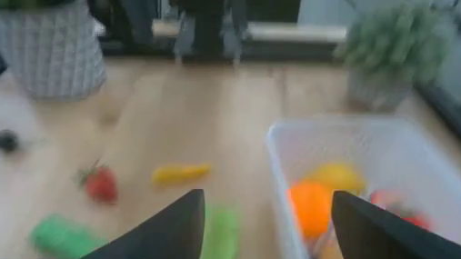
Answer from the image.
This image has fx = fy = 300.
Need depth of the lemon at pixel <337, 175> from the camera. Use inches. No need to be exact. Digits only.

12

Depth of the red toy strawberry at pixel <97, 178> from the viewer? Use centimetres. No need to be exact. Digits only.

30

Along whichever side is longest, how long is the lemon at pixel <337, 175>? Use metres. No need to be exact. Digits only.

0.05

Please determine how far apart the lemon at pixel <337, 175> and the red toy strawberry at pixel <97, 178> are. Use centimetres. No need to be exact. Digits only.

24

